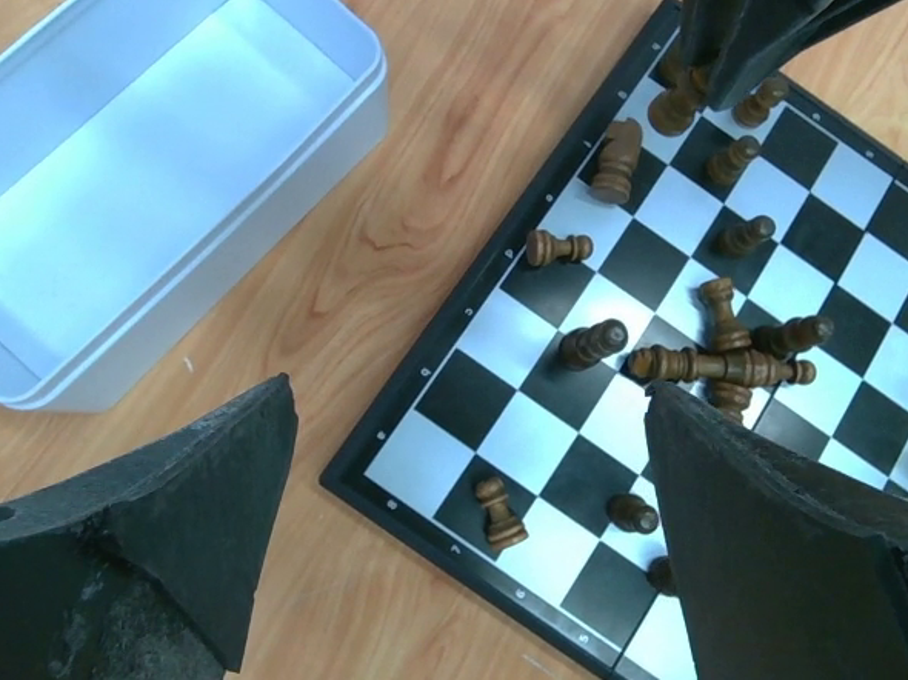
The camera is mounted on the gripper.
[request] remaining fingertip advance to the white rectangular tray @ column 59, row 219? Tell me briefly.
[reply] Roughly 132 millimeters.
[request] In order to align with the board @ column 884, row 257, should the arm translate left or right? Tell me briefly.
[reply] Right for the board.
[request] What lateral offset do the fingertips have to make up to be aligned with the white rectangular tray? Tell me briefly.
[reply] Something like 180 millimeters to the left.
